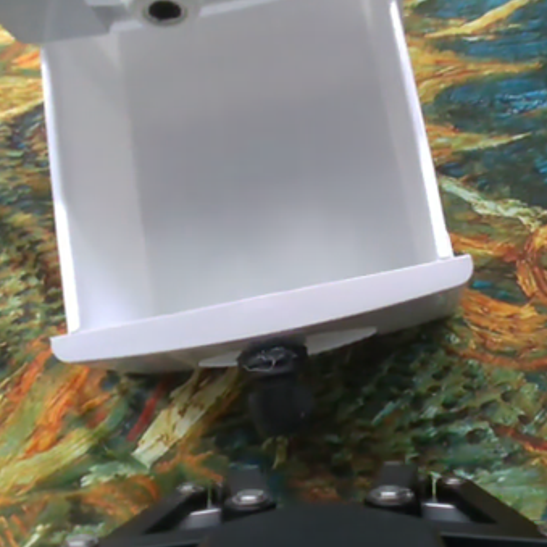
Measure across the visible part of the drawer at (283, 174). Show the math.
Actual size: about 15.6 cm
Opposite edges: (57, 227), (426, 142)
Size in pixels = sqrt((426 - 57)^2 + (227 - 142)^2) = 379 px
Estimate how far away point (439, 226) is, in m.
0.29
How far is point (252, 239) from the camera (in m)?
0.38
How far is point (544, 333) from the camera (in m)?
0.36
